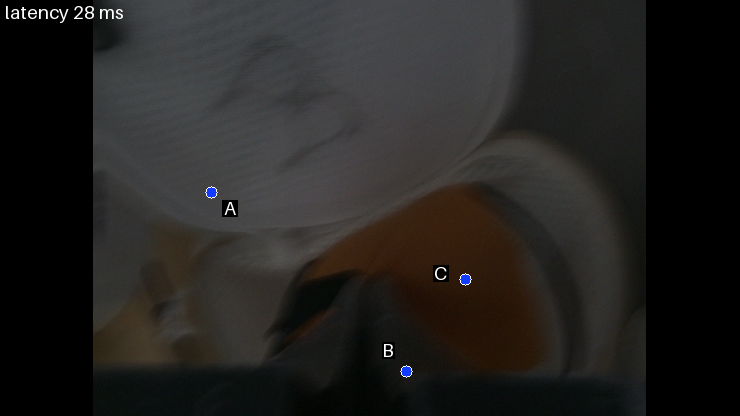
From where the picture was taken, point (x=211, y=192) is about 168 mm away.
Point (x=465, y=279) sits 150 mm from the camera.
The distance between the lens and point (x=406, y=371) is 70 mm.
